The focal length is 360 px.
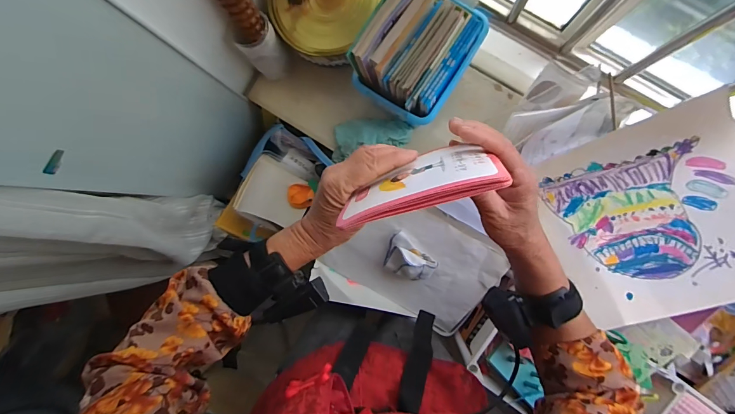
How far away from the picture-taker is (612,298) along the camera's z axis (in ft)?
1.83

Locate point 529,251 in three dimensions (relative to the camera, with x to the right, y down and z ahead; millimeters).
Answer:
(163, 45, 360)

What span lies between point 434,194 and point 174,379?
28.2cm

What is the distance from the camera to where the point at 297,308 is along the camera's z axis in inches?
15.56

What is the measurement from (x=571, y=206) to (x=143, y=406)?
68.6 cm

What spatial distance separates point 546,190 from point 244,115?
0.72 metres

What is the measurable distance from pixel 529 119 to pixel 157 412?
729 mm

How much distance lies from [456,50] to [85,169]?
67.8 cm

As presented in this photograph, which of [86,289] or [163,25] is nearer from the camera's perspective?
[163,25]

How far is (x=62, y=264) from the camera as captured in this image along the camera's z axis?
24.80 inches

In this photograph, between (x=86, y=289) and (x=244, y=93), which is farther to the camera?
(x=244, y=93)

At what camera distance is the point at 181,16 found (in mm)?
599

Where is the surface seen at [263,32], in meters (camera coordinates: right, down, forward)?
(-0.208, -0.351, 0.718)

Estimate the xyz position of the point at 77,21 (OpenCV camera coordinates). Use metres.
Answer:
(-0.382, -0.244, 0.471)

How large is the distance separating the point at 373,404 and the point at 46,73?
0.60m

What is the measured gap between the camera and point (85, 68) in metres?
0.51

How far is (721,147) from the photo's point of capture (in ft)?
1.88

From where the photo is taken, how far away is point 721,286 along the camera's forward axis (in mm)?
513

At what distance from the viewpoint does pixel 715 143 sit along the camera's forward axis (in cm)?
57.6

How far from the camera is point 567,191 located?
0.66 metres

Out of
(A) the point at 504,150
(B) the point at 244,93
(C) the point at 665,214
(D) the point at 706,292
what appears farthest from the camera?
(B) the point at 244,93

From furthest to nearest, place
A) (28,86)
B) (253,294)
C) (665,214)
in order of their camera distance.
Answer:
(665,214), (28,86), (253,294)

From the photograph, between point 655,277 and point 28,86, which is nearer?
point 28,86
